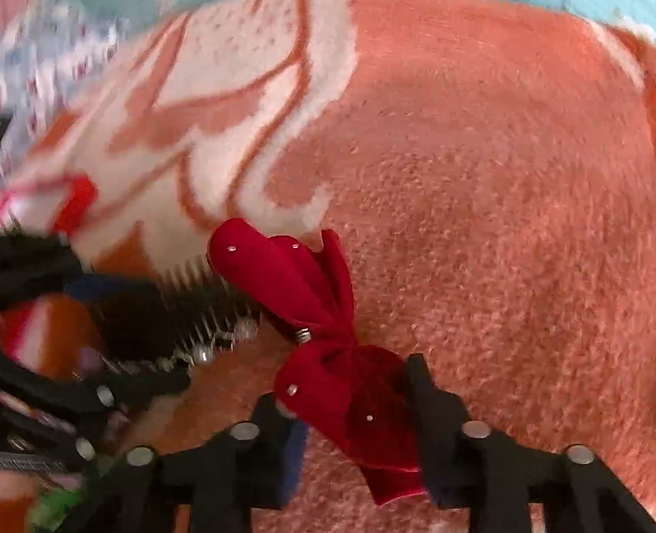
What's the z-distance of point x=133, y=31 from the camera?
=> 46.1 centimeters
Which is nearest the camera out of point x=172, y=271 and point x=438, y=466?
=> Point x=438, y=466
In this picture, how far from the camera is point x=244, y=447?
=> 7.3 centimeters
Estimate how far from the lens point x=201, y=465 is.
=> 6.8 centimeters
Please report the distance between the lens and point x=265, y=470.
=> 7.1 centimeters
